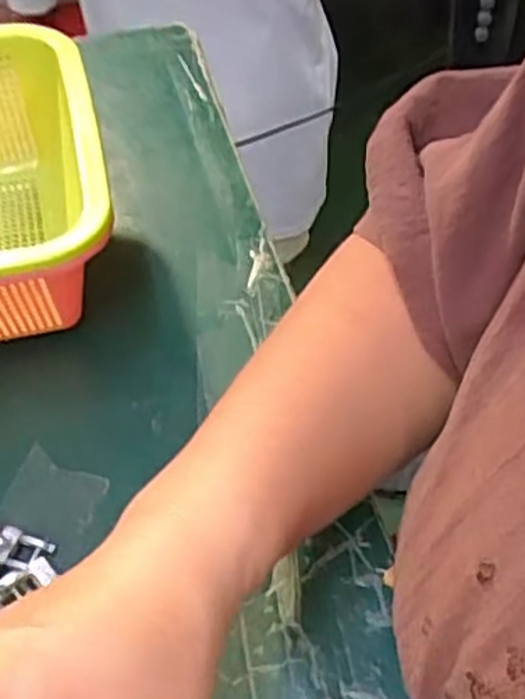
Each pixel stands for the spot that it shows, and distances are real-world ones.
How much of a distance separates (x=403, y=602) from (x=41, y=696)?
0.115 m

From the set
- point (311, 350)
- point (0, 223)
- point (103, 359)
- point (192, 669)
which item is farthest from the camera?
point (0, 223)

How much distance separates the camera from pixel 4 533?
344 millimetres

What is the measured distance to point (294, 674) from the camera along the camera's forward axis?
0.303m

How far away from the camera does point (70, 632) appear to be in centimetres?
20.0

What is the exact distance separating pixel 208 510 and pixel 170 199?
0.294 meters

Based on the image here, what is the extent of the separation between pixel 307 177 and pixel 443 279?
78.2cm

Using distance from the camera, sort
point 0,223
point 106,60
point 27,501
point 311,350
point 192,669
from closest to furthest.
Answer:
1. point 192,669
2. point 311,350
3. point 27,501
4. point 0,223
5. point 106,60

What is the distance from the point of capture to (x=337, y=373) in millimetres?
294

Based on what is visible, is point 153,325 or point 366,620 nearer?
point 366,620

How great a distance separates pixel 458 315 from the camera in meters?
0.287

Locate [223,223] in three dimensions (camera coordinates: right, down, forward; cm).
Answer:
(-2.2, -7.2, 47.4)

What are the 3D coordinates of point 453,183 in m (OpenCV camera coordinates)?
(0.065, -0.056, 0.273)

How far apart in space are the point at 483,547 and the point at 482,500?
0.55 inches

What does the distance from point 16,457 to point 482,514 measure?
24.5 cm

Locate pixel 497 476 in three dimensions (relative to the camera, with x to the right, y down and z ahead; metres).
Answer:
(0.065, 0.035, 0.213)

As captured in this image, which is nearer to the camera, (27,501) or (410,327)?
(410,327)

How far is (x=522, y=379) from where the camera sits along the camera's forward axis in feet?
0.720

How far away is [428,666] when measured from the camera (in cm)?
23.1

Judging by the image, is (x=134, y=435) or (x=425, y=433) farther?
(x=134, y=435)

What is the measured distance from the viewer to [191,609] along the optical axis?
219 millimetres

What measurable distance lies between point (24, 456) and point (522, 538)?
26.0 centimetres

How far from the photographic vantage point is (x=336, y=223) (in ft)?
3.748
